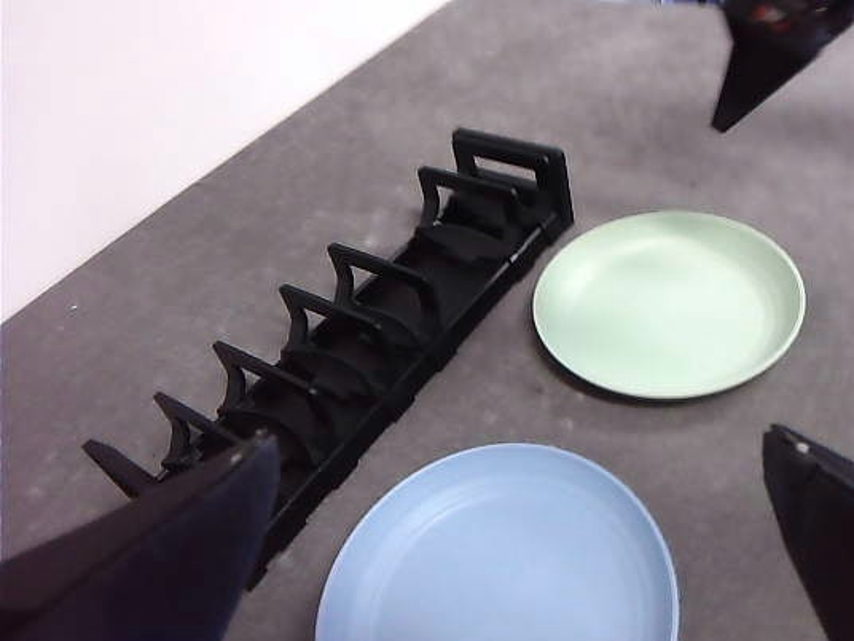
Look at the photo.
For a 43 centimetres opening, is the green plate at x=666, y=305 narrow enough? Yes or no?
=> Yes
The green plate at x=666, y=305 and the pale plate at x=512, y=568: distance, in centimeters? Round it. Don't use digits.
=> Twenty-four centimetres
